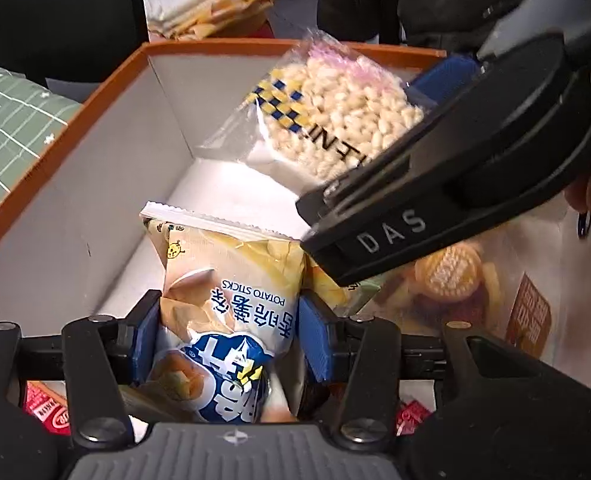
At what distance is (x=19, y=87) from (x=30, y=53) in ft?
0.445

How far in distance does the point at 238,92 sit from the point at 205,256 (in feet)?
0.554

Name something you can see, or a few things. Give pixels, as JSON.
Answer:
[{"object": "clear wrapper", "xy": [448, 273]}]

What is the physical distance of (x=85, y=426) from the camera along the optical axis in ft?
0.198

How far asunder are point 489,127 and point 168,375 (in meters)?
0.107

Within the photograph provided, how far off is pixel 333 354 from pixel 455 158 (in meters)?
0.054

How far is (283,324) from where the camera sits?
0.460 feet

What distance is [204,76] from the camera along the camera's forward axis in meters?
0.275

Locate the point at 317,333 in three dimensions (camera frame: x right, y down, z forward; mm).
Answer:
(6, 26, 121)

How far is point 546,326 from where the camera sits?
0.222 m

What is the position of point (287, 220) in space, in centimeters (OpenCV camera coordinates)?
(-0.6, -1.4, 30.8)

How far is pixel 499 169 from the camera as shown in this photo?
80 mm

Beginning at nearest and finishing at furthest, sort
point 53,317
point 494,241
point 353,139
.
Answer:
point 353,139, point 494,241, point 53,317

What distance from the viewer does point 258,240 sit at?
15.1 centimetres

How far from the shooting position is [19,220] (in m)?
0.210

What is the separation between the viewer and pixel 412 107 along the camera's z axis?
7.78 inches

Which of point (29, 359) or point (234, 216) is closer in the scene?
point (29, 359)

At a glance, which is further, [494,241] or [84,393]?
[494,241]
